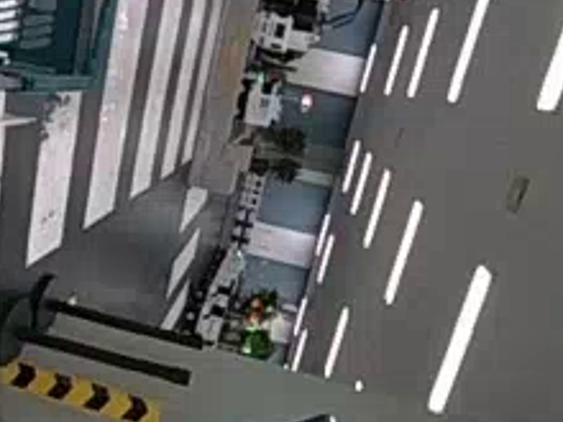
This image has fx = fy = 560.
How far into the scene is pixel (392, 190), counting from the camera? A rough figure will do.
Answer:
27 feet.
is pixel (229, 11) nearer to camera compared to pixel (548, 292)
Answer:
No.
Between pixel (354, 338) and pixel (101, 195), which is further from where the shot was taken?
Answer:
Pixel (354, 338).
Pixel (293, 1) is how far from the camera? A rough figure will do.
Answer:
29 feet.
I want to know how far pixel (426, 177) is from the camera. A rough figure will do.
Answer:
22 feet.
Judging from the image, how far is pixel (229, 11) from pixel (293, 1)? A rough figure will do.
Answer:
9 feet.
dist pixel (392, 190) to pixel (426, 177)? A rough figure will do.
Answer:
5 feet.
